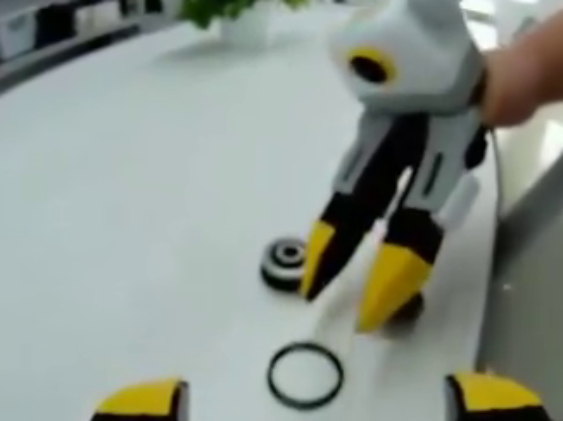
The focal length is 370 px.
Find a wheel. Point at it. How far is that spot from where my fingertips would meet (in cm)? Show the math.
Where the fingertips would meet: at (320, 384), depth ≈ 11.6 cm
Wheel: at (284, 257), depth ≈ 25.6 cm
Forward = object depth − fingertip depth = 25.6 − 11.6 = 14.0 cm
Right of the fingertips ≈ -2.2 cm
Down from the fingertips ≈ -2.7 cm
Distance = √(forward² + right² + down²) = √(14.0² + (-2.2)² + (-2.7)²) = 14.4 cm
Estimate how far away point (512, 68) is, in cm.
20.3
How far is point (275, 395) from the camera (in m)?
0.194
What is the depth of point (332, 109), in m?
0.518
